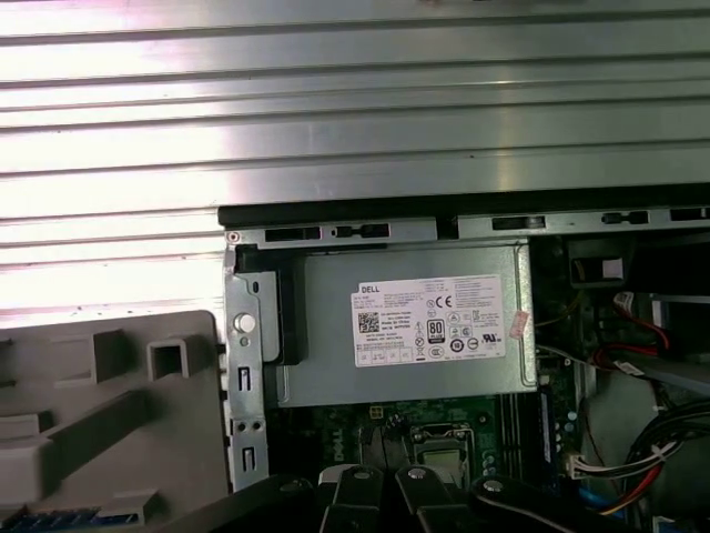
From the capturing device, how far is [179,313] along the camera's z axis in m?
0.37

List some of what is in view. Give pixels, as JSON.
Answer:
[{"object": "dark bluish strip", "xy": [67, 519]}]

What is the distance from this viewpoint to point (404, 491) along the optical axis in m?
0.11

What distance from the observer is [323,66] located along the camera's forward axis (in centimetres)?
38.6

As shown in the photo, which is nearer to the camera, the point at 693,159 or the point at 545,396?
the point at 545,396

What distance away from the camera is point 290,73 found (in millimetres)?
385

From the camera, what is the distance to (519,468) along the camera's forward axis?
0.36 m

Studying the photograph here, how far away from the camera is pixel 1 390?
1.198 ft

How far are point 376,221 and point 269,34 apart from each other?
26.7 centimetres

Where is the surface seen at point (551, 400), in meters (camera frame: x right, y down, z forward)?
(0.151, 0.099, 0.334)

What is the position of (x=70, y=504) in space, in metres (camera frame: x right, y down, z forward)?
(-0.238, 0.195, 0.363)

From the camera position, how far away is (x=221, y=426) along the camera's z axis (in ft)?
1.22

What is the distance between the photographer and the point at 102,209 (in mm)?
379

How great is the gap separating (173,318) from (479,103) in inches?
12.84

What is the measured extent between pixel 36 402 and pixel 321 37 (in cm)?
39.8

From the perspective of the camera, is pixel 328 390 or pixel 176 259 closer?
pixel 328 390

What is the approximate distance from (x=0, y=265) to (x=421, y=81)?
40.2 centimetres

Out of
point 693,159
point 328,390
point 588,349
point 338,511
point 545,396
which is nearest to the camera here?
point 338,511
